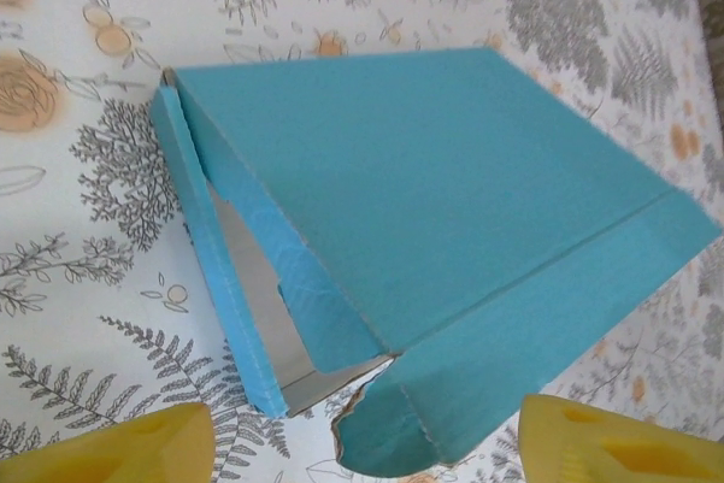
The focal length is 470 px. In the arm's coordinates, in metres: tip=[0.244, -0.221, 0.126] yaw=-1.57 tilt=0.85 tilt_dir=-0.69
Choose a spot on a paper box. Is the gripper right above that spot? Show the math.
Paper box: pixel (411, 208)
Spot straight below the gripper: (192, 376)
Gap right in the image ≈ 0.045 m
Gap up in the image ≈ 0.057 m
Image right, in the arm's axes = (cos(yaw), sin(yaw)) = (cos(-1.57), sin(-1.57)) = (0.001, -1.000)
Image up, in the arm's axes = (-sin(yaw), cos(yaw)) = (1.000, 0.001)
Move = gap right · image right + gap up · image up = 0.045 · (0.001, -1.000) + 0.057 · (1.000, 0.001) = (0.057, -0.045) m
Goal = tip + move = (0.244, -0.221) + (0.057, -0.045) = (0.301, -0.266) m
Distance to move = √(0.057² + (-0.045)²) = 0.073 m
Lined up (within 0.02 m)? 0.073 ≥ 0.02, so no
